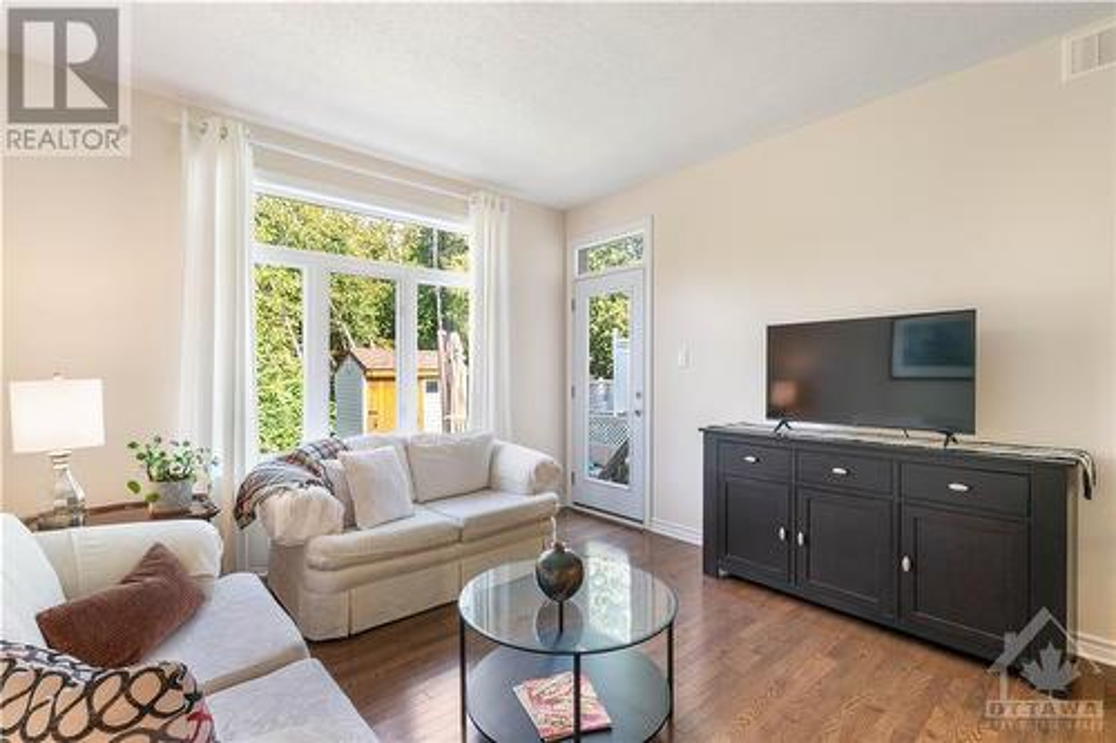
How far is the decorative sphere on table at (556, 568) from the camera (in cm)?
185.0
